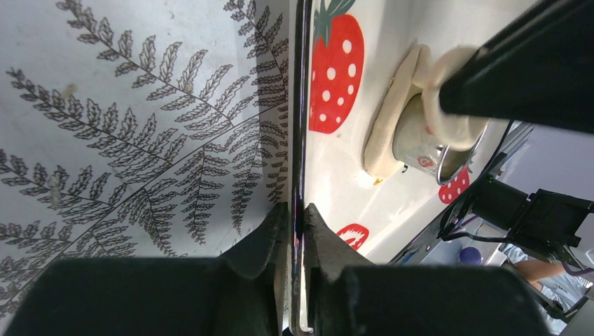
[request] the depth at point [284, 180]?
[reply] That's 5.6 inches.
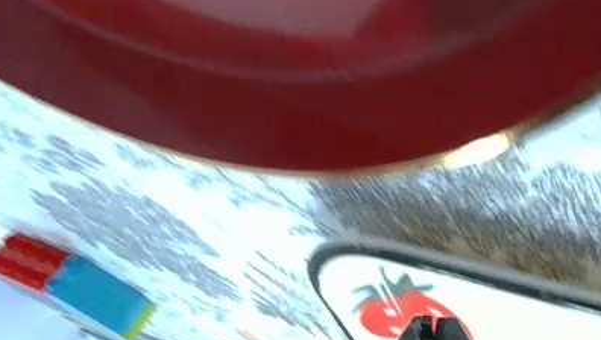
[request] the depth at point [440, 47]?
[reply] That's 5.3 inches.
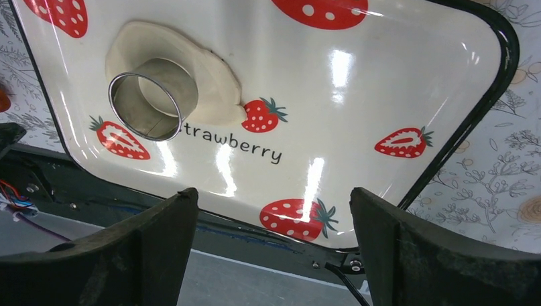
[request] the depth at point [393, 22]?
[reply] That's 7.2 inches.
